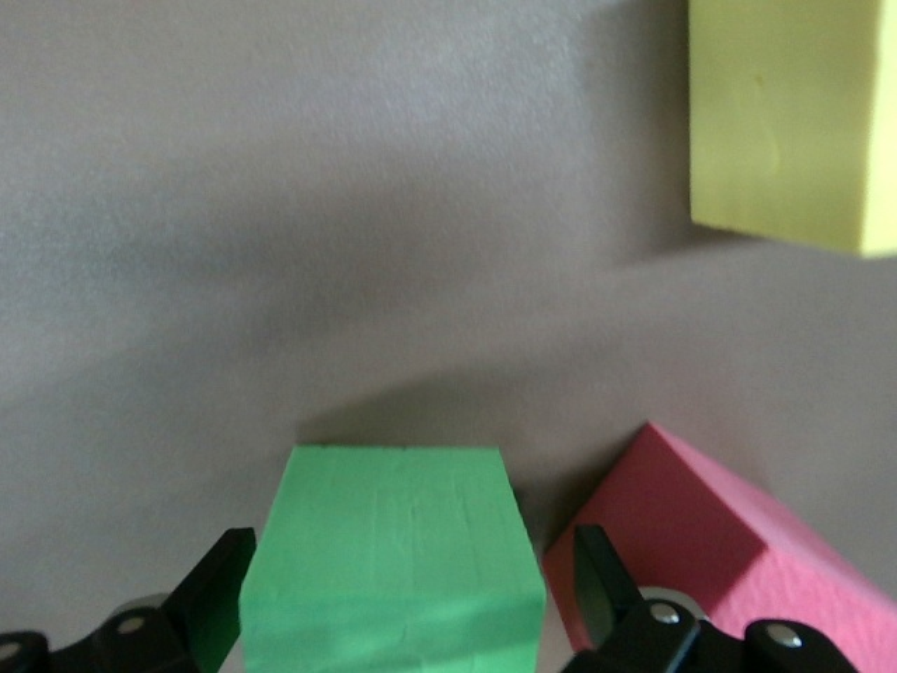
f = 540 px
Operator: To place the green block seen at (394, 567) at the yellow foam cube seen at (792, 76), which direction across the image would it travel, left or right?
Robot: Right
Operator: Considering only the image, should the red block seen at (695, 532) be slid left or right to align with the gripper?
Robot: Left
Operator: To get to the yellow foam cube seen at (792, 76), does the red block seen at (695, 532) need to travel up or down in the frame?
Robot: Up
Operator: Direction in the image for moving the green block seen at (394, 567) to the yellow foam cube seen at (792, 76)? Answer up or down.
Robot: Up
